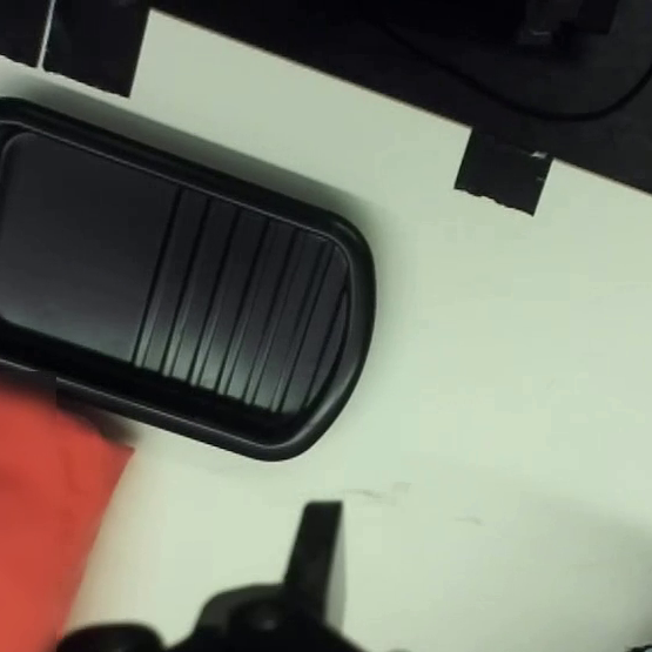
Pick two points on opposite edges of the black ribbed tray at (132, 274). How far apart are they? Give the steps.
Real span ≈ 15.0 cm
Opposite edges: (101, 406), (183, 160)
Span in pixels = √((183 - 101)² + (406 - 160)²) = 259 px
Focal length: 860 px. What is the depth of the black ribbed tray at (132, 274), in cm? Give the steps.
Distance from the camera = focal length × real span / span in pixels = 860 × 15.0 / 259 = 49.8 cm
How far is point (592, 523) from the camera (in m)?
0.562
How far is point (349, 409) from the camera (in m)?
0.537
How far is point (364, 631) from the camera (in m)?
0.586
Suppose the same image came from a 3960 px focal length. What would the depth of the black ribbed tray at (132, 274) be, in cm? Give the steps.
Distance from the camera = focal length × real span / span in pixels = 3960 × 15.0 / 259 = 229.3 cm
